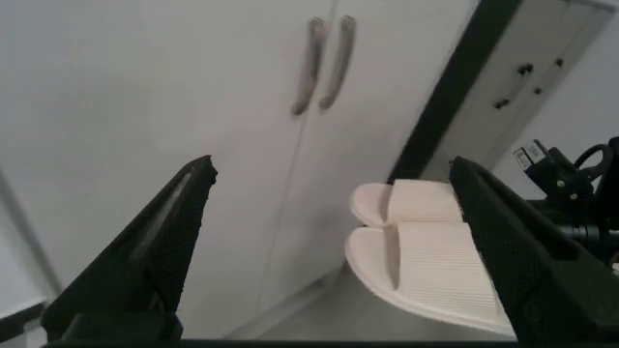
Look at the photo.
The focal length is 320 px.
Which is closer to the camera if you compare the surface at [243, 112] and the surface at [123, 160]?
A. the surface at [123, 160]
B. the surface at [243, 112]
A
how far the surface at [34, 33] from the surface at [173, 148]
A. 5.5 centimetres
B. 10.0 centimetres
C. 3.1 centimetres
B
For this image, is the camera closer to the surface at [67, 259] or not, when compared with the surface at [5, 148]?
A. No
B. Yes
A
Check the photo: how much farther is the surface at [141, 46] than the surface at [34, 33]?
A. 3.6 centimetres
B. 1.6 centimetres
A
